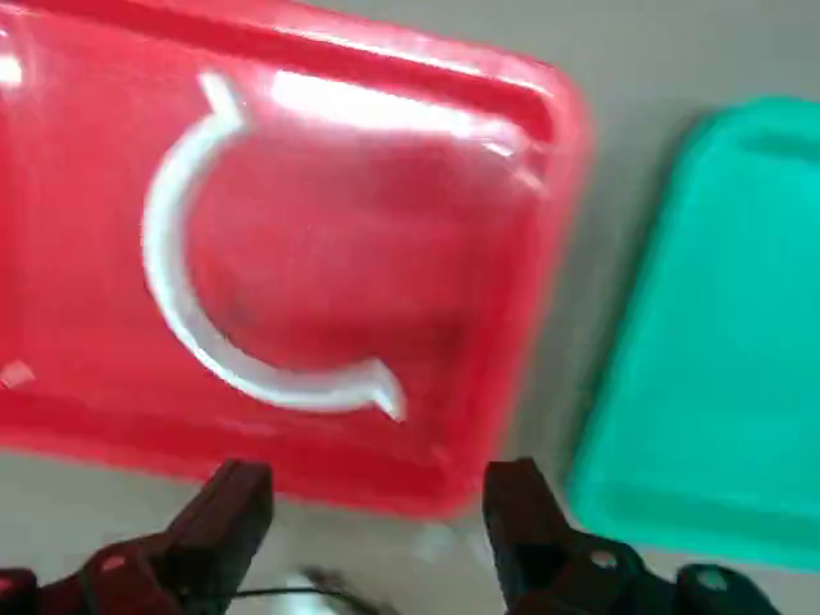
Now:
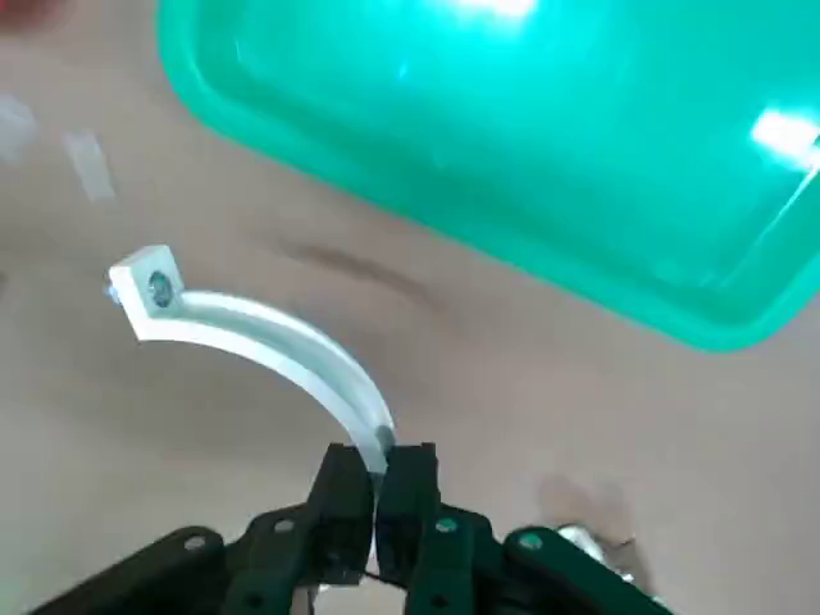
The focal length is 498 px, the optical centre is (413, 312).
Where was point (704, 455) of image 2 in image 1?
out of view
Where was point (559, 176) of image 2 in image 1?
out of view
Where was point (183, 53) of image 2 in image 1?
[588, 508]
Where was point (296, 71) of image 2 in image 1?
[642, 482]
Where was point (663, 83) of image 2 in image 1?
out of view
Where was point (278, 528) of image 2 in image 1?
on the gripper
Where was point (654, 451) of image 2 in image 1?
out of view
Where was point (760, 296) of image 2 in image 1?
out of view
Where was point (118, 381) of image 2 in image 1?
out of view
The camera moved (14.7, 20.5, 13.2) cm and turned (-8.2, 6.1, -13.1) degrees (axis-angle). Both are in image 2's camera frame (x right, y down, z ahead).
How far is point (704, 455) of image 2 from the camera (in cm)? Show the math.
Match in image 1: out of view, so can't triangulate
Depth by eye ≈ 33.8 cm
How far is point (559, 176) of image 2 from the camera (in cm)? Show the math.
Match in image 1: out of view, so can't triangulate
Depth by eye ≈ 25.0 cm
